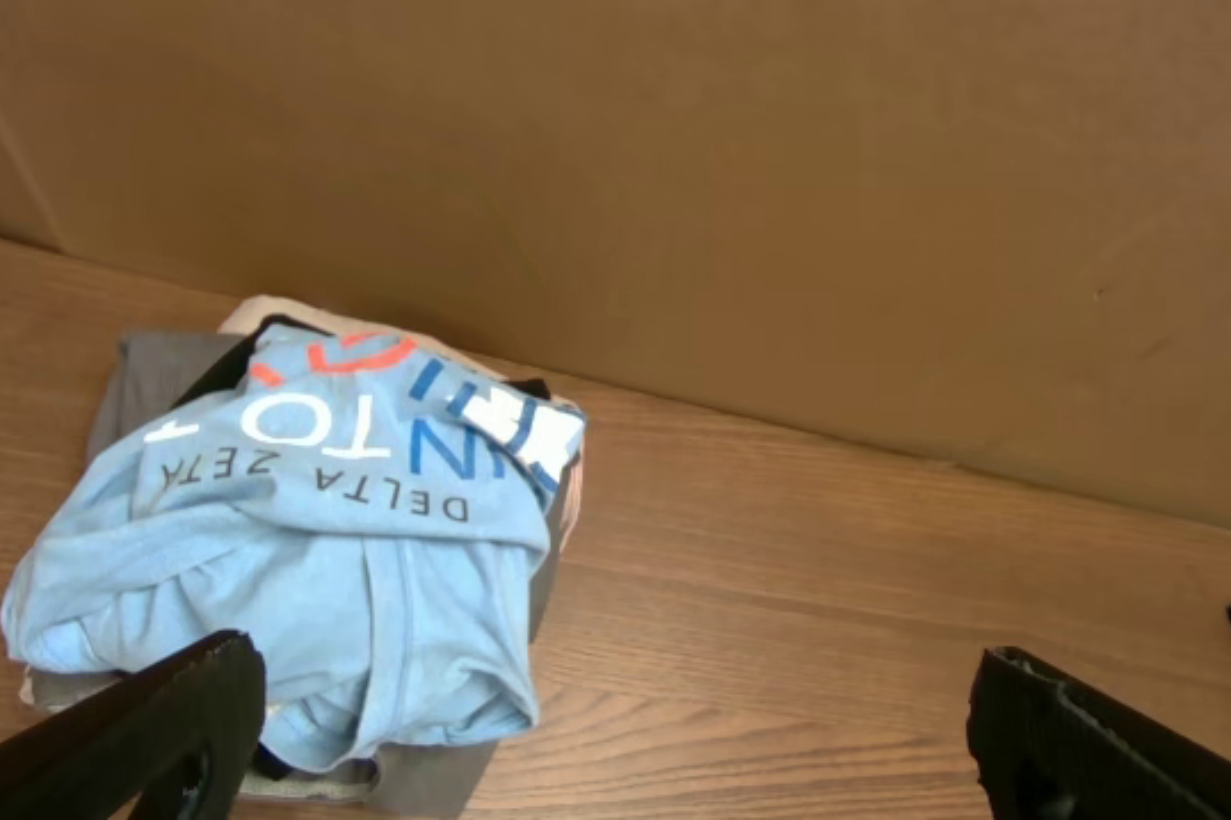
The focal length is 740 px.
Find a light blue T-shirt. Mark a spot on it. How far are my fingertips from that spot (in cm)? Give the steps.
Where the fingertips would meet: at (614, 673), depth ≈ 9.5 cm
Light blue T-shirt: at (311, 515), depth ≈ 32.4 cm
Forward = object depth - fingertip depth = 32.4 - 9.5 = 22.9 cm
Right of the fingertips ≈ -13.5 cm
Down from the fingertips ≈ 1.2 cm
Total distance = √(forward² + right² + down²) = √(22.9² + (-13.5)² + 1.2²) = 26.6 cm
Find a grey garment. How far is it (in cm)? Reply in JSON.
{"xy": [423, 777], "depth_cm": 41.1}
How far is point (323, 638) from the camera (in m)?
0.323
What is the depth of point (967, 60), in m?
0.370
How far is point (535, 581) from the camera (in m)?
0.465
